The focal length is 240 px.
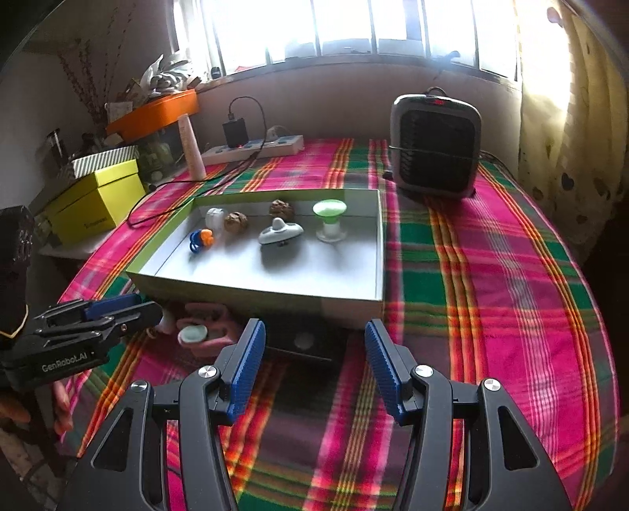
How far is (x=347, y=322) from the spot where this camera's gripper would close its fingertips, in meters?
0.038

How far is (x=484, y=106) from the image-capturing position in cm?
40.1

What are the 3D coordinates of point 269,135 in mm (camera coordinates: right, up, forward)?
(-94, 282, 475)

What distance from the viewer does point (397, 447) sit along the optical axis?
4.10 inches

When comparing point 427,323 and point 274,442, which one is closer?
point 274,442

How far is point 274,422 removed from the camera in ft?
0.411

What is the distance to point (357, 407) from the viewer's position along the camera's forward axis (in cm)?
12.8

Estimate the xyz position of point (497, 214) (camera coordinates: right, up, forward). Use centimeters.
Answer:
(24.7, 6.5, 24.9)

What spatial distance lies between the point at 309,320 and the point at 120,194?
500 millimetres

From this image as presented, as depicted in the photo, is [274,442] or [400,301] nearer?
[274,442]

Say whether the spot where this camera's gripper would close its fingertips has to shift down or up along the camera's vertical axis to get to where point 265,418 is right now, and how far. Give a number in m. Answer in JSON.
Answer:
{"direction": "down", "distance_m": 0.060}

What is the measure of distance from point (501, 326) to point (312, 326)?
0.151 m

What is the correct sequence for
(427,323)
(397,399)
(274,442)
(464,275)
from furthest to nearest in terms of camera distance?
1. (464,275)
2. (427,323)
3. (274,442)
4. (397,399)

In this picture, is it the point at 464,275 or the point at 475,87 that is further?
the point at 475,87

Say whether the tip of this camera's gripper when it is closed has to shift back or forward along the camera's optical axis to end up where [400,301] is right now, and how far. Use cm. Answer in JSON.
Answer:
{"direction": "forward", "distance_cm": 5.1}

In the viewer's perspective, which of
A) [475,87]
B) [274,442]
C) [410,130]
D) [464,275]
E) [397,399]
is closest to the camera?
[397,399]

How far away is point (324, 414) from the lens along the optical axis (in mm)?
127

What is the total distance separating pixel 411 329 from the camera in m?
0.161

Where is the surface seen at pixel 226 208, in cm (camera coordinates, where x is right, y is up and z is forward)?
(-11.1, 7.2, 29.4)

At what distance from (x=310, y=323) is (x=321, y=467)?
0.095 m

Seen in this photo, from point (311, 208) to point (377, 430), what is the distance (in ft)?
0.747

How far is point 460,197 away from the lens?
26.3cm

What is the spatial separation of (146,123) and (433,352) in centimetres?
70.0

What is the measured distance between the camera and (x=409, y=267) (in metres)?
0.204

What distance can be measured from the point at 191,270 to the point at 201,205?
11.0cm

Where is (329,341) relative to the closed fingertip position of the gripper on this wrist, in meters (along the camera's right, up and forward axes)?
(0.009, -0.012, 0.015)

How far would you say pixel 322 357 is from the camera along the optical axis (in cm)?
13.5
